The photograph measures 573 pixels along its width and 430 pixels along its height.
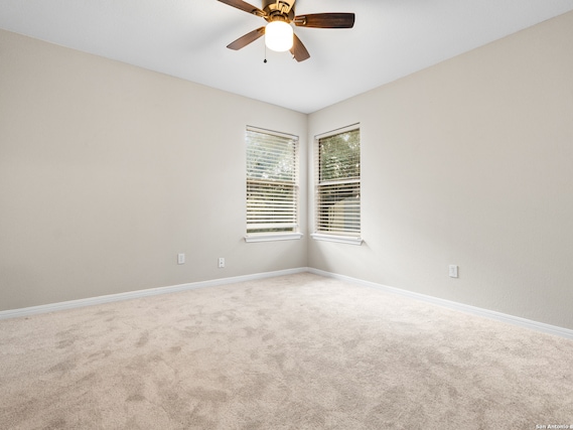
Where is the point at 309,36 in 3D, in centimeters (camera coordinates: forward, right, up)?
(267, 22, 163)

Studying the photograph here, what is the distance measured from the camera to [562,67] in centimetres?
224

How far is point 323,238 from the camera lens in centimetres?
450

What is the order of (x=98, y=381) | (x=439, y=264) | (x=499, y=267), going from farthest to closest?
1. (x=439, y=264)
2. (x=499, y=267)
3. (x=98, y=381)

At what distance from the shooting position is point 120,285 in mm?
3259

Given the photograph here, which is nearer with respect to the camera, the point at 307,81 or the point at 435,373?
the point at 435,373

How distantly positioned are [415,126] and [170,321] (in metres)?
3.23

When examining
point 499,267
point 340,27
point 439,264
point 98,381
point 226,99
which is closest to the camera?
point 98,381

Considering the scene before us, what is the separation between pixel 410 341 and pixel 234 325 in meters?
1.42

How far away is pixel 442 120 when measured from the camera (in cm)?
304

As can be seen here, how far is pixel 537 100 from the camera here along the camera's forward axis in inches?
93.2

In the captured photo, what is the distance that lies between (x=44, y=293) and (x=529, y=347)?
414 cm

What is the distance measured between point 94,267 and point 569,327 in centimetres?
430

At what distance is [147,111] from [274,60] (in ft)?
5.09

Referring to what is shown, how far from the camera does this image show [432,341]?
2.17 metres

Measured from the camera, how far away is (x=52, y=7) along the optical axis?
2.43 meters

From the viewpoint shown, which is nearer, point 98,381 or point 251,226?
point 98,381

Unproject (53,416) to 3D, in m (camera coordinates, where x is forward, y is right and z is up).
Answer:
(1.44, -1.09, -0.95)

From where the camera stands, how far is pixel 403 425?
1313 mm

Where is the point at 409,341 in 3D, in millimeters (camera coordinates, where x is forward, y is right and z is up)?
(2171, 928, -955)

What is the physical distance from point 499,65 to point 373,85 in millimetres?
1389

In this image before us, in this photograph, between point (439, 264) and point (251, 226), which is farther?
point (251, 226)

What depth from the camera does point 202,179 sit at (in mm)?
3813
